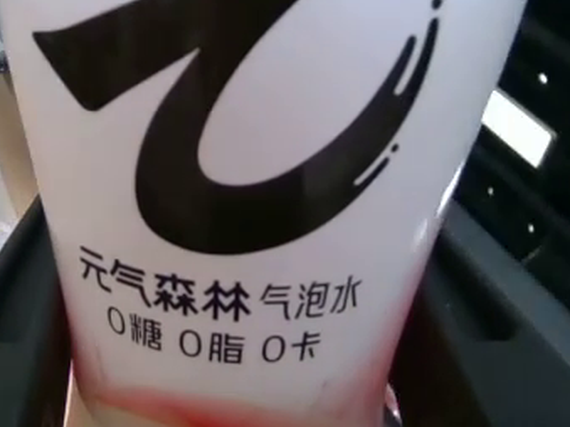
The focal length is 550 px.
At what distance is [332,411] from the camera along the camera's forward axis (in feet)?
0.293

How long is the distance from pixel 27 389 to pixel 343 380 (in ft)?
0.151

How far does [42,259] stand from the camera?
3.49 inches

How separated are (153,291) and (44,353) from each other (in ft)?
0.065

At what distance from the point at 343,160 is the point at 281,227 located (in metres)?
0.011

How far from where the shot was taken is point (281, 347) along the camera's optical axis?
0.078m

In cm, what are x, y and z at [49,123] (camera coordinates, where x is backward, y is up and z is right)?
(-6.2, 1.1, -2.8)

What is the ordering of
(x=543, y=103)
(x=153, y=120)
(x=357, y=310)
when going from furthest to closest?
(x=543, y=103)
(x=357, y=310)
(x=153, y=120)

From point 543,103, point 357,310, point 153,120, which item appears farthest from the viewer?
point 543,103

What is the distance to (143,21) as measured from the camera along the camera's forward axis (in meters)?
0.053

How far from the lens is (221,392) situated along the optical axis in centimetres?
8.1

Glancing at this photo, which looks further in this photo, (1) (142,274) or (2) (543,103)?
(2) (543,103)

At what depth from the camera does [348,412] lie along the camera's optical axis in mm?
92

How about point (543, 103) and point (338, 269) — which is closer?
point (338, 269)

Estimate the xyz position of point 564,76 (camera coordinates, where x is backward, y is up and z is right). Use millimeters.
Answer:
(-3424, 780, 1546)

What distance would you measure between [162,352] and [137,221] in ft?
0.072

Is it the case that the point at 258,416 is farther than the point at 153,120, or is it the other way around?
the point at 258,416

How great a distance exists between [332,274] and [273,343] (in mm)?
13

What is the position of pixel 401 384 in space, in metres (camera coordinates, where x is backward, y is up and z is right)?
(-0.101, -0.029, 0.019)

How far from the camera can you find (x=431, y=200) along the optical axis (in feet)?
0.250

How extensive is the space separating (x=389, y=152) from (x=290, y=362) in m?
0.033

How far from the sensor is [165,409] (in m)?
0.084

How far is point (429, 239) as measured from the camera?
3.29 inches
